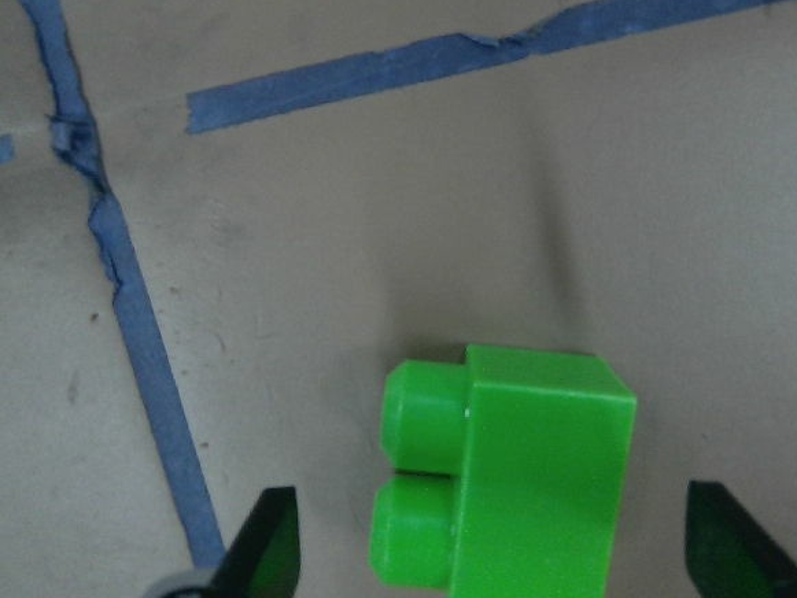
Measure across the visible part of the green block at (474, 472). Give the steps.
Physical span ~ 5.3 cm
Edge pixels: (394, 465), (621, 486)
Span in pixels = sqrt((621 - 394)**2 + (486 - 465)**2) = 228 px
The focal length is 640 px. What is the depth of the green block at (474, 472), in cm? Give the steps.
Depth = focal length * physical span / span in pixels = 640 * 5.3 / 228 = 14.9 cm
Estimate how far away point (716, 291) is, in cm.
17.3
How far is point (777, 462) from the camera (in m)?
0.181
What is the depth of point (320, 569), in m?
0.185
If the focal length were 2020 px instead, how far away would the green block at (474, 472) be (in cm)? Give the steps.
Depth = focal length * physical span / span in pixels = 2020 * 5.3 / 228 = 47.0 cm
